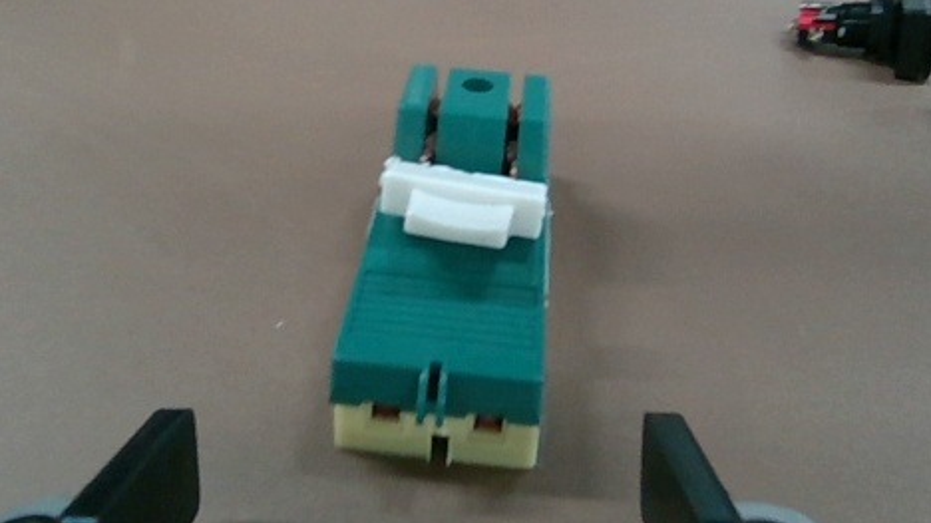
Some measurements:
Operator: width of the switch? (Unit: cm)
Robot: 4.2 centimetres
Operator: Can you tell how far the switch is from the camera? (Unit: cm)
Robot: 16.9 centimetres
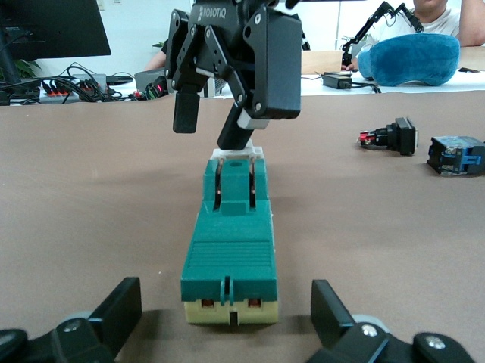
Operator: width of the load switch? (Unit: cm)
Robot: 4.2 centimetres
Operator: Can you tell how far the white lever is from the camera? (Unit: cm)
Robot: 22.3 centimetres
